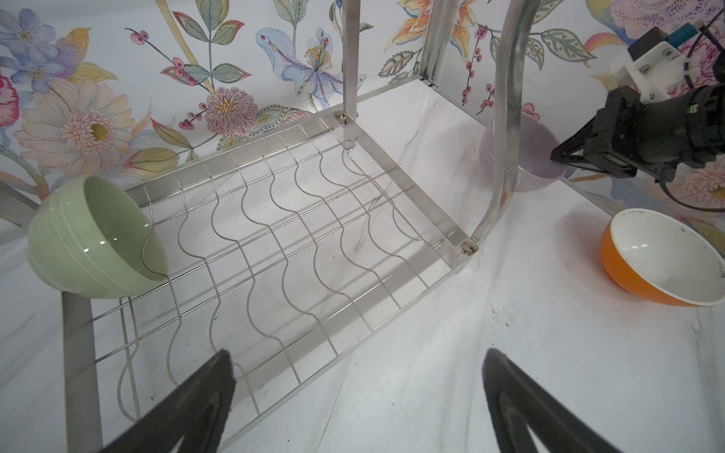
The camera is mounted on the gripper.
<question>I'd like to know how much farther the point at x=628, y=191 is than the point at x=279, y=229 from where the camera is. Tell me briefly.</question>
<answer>Just about 7.1 cm.</answer>
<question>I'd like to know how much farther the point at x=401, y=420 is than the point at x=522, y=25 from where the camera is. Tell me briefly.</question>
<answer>Just about 8.8 cm.</answer>
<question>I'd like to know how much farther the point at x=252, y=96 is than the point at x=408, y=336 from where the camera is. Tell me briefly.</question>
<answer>Just about 17.0 cm.</answer>
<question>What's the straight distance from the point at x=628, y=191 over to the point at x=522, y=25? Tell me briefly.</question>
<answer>Close to 44.5 cm.</answer>
